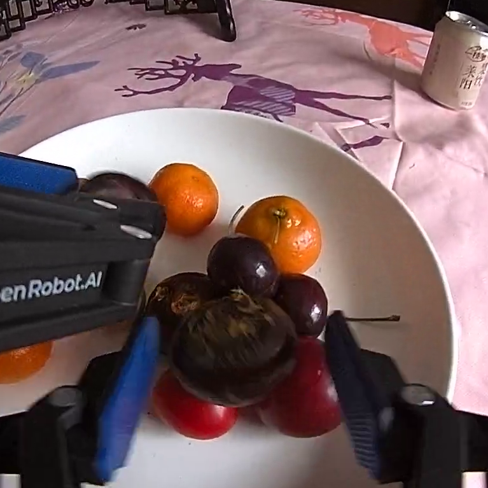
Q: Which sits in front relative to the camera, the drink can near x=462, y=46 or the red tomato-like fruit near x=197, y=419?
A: red tomato-like fruit
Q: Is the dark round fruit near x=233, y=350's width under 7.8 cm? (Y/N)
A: Y
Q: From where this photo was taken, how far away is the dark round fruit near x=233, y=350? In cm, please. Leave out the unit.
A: 10.7
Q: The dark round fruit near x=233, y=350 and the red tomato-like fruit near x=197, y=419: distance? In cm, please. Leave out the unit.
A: 3.9
